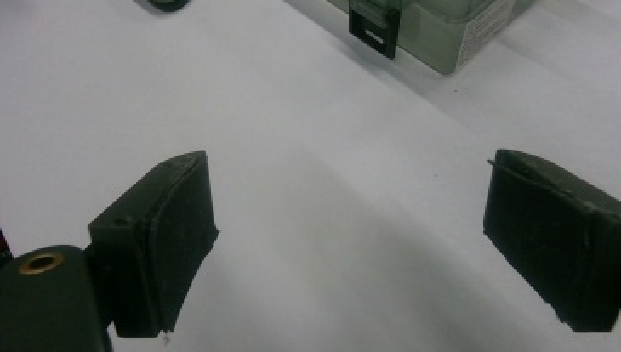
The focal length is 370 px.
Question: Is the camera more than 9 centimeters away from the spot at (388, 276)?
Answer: Yes.

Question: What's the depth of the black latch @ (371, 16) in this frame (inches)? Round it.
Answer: Roughly 6 inches.

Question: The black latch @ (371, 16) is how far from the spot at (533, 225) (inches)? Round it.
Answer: ~4 inches

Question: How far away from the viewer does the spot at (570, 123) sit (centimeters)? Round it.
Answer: It's 14 centimeters away.

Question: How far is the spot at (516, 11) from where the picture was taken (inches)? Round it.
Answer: Estimated at 7 inches.

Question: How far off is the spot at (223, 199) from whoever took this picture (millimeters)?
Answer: I'd estimate 156 millimeters.

